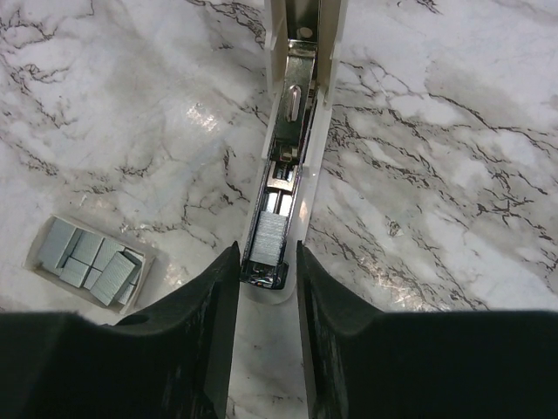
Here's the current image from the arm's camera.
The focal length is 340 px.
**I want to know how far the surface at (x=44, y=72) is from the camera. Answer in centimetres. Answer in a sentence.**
In this image, the depth of the surface at (x=44, y=72) is roughly 19.5 centimetres.

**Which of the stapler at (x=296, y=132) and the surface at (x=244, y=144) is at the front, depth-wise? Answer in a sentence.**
Of the stapler at (x=296, y=132) and the surface at (x=244, y=144), the one in front from the camera's view is the stapler at (x=296, y=132).

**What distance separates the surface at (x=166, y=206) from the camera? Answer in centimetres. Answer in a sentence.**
Seen from the camera, the surface at (x=166, y=206) lies at a depth of 17.8 centimetres.

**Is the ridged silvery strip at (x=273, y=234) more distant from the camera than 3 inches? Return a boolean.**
true

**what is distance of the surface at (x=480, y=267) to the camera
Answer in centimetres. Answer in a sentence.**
The distance from the camera to the surface at (x=480, y=267) is 16.1 centimetres.

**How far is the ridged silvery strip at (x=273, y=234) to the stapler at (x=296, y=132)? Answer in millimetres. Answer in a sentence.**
The 3D distance between the ridged silvery strip at (x=273, y=234) and the stapler at (x=296, y=132) comes to 44 millimetres.

